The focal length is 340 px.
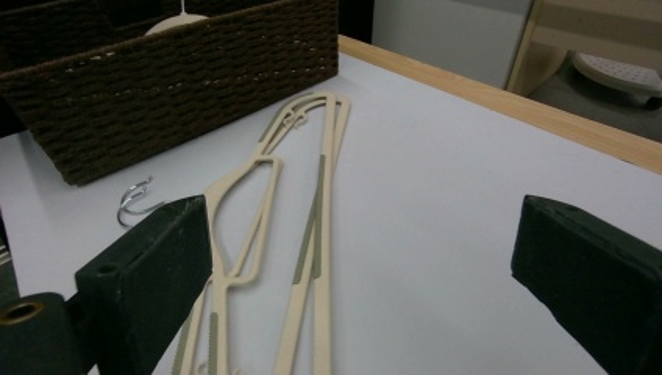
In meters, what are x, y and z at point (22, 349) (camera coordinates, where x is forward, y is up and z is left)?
(0.048, -0.023, 0.044)

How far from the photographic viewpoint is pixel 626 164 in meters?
0.33

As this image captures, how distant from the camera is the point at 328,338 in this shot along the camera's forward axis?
22.8 centimetres

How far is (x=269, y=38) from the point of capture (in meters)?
0.41

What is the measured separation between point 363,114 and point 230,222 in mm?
218

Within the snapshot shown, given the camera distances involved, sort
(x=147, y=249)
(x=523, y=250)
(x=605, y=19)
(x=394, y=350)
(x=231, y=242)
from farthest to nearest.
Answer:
(x=605, y=19) > (x=231, y=242) > (x=394, y=350) > (x=523, y=250) > (x=147, y=249)

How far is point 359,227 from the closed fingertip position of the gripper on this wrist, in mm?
190

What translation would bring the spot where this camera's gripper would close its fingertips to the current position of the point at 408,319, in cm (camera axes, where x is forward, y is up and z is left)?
(12.3, -8.6, -4.5)

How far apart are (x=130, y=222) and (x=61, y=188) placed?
0.369 ft

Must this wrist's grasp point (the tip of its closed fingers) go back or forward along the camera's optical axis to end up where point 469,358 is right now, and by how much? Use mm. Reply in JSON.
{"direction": "forward", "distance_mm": 102}

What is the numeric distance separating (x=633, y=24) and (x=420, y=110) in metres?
1.14

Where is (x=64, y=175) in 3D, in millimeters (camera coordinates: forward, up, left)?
(342, 11, 270)

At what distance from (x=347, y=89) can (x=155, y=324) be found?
449 millimetres

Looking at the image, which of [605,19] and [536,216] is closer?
[536,216]

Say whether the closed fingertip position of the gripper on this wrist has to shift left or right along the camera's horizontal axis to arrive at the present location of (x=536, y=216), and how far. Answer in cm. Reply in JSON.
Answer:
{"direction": "right", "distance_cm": 4.3}

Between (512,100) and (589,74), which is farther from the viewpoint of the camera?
(589,74)

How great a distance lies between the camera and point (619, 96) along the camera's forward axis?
1.53 m

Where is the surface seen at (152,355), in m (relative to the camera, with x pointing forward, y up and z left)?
(0.067, -0.034, 0.035)

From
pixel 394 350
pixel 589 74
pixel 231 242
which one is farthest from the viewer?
pixel 589 74

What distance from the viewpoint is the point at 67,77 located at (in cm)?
30.4

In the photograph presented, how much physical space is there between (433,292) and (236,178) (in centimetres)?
21.8

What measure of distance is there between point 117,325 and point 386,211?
266mm

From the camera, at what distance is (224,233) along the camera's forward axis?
11.93 inches

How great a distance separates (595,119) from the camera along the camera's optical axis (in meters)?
1.41

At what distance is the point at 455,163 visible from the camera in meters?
0.35

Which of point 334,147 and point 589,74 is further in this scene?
point 589,74

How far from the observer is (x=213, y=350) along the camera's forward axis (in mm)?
227
